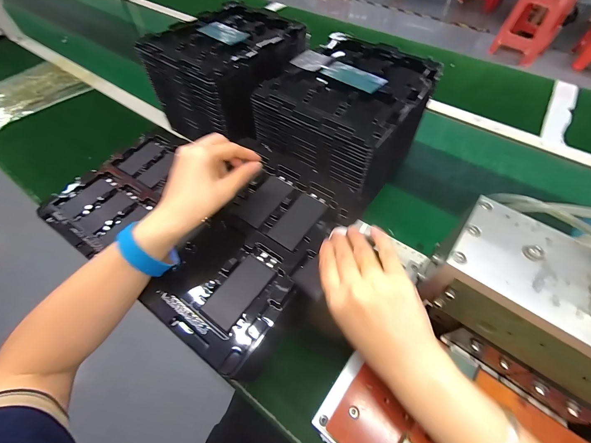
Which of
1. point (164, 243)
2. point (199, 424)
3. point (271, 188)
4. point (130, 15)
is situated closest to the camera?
point (164, 243)

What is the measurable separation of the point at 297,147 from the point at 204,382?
68.6cm

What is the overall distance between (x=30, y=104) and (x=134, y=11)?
0.691 metres

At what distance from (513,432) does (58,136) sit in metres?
1.055

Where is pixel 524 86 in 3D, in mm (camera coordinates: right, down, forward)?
(625, -368, 725)

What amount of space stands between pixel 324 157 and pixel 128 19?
128.0cm

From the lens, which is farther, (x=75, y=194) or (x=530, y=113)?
(x=530, y=113)

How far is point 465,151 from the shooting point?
24.50 inches

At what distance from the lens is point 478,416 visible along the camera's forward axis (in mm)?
181

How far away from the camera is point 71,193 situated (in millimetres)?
506

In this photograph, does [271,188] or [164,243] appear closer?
[164,243]

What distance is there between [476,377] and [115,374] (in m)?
0.730

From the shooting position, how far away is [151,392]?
67.8 centimetres

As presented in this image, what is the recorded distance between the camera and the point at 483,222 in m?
0.216

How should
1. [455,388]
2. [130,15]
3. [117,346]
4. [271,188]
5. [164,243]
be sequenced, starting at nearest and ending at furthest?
[455,388] < [164,243] < [271,188] < [117,346] < [130,15]

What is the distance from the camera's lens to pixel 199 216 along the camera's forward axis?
0.973 ft

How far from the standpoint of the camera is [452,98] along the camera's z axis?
2.359 feet

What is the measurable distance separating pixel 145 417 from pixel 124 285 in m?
0.589

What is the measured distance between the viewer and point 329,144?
391mm

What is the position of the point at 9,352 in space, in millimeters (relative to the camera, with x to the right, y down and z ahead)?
(-277, 127, 265)

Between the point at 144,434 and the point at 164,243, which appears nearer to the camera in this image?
the point at 164,243

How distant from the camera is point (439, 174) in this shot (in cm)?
59.3

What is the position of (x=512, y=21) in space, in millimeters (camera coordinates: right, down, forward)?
(1625, -1495, 1991)
